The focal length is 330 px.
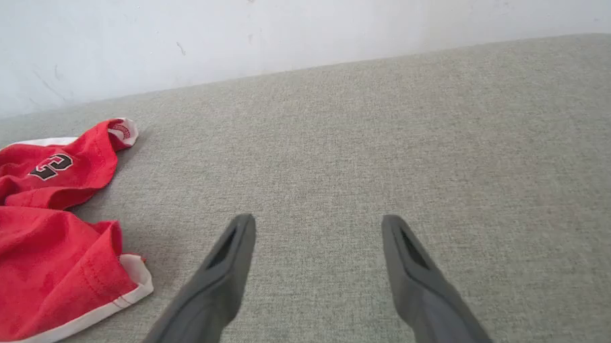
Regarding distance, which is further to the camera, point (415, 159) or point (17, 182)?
point (17, 182)

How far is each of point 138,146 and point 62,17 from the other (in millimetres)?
328

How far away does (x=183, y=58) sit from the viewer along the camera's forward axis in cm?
50.9

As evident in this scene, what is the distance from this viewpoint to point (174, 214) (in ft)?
0.757

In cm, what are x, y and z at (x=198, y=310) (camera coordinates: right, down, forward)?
(-2.4, 3.1, 7.4)

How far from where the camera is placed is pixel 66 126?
14.75 inches

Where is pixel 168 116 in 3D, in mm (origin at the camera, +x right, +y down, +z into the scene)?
(-137, -55, 339)

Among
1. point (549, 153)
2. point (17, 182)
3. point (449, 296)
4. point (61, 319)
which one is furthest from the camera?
point (17, 182)

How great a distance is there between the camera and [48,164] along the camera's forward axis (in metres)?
0.269

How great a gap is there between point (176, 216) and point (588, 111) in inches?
11.99

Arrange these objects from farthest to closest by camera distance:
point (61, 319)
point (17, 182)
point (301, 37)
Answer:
point (301, 37)
point (17, 182)
point (61, 319)

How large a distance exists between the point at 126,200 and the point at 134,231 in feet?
0.116

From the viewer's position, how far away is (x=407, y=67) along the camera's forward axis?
1.056ft

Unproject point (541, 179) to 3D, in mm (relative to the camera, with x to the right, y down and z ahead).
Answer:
(143, 5, 196)

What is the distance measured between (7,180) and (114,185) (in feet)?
0.243

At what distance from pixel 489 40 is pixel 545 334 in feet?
1.362

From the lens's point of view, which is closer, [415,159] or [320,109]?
[415,159]

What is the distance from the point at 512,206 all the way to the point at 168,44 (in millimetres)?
489

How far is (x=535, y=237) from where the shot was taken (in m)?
0.171

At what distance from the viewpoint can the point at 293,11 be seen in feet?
1.442

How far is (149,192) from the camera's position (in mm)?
252

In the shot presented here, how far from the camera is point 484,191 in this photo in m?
0.197

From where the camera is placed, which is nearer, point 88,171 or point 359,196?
point 359,196
